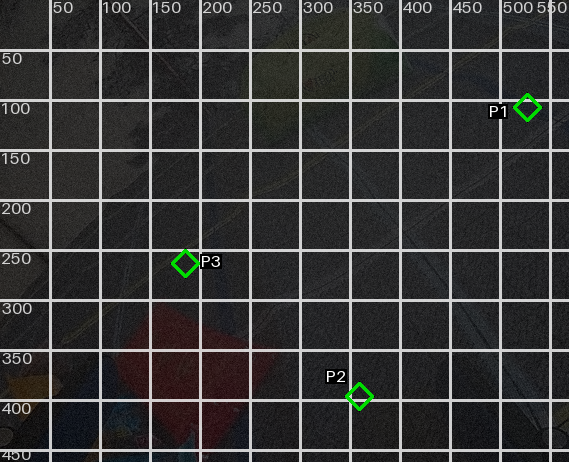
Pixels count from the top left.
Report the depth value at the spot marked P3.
Around 26.8 centimetres
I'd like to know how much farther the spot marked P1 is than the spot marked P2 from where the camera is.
Around 4.4 centimetres
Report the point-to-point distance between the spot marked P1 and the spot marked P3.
Around 24.8 centimetres
